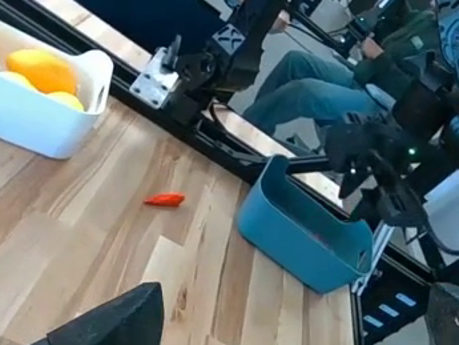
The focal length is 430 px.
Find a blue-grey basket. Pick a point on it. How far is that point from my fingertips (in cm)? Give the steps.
Where the fingertips would meet: pixel (302, 306), depth ≈ 11.0 cm
Blue-grey basket: pixel (317, 245), depth ≈ 59.0 cm
Ahead = object depth - fingertip depth = 59.0 - 11.0 = 48.0 cm
Right of the fingertips ≈ 6.5 cm
Down from the fingertips ≈ 0.1 cm
Distance = √(ahead² + right² + down²) = √(48.0² + 6.5² + 0.1²) = 48.4 cm
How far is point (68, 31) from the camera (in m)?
0.634
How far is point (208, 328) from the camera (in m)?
0.482
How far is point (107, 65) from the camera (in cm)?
52.3
